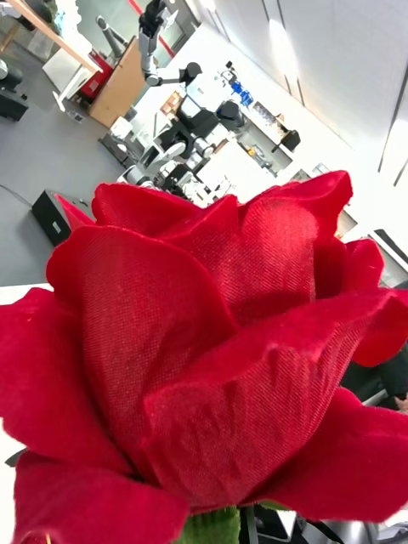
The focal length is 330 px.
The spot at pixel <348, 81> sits 390.3cm from the camera.
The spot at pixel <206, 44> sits 563.3cm from the camera.
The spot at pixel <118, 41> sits 486.2cm from the camera.
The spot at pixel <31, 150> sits 290.2cm from the camera.
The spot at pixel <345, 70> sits 375.8cm from the camera.
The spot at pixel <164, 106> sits 494.5cm from the camera.
